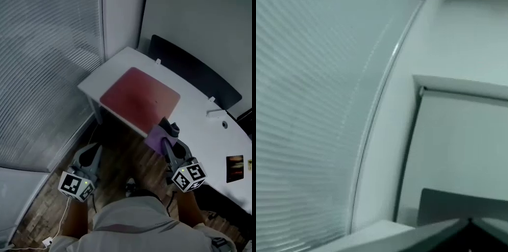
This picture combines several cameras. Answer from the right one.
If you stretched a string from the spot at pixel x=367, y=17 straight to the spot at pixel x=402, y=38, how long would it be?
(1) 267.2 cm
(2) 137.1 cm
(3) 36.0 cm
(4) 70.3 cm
(3) 36.0 cm
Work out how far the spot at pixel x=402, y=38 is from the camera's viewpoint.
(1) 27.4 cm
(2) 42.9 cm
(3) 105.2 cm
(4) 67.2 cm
(3) 105.2 cm
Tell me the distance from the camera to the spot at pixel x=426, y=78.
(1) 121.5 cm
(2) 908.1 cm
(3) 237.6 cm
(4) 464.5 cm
(1) 121.5 cm
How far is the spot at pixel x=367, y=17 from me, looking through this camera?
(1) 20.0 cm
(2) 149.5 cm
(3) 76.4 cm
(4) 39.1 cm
(3) 76.4 cm
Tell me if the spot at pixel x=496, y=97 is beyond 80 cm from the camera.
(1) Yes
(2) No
(1) Yes
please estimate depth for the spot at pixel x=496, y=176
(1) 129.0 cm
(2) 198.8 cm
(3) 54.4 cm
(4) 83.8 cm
(4) 83.8 cm
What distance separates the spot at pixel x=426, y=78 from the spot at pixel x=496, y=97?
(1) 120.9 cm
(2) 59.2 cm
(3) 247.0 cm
(2) 59.2 cm
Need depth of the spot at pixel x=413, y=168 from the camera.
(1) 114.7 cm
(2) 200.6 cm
(1) 114.7 cm
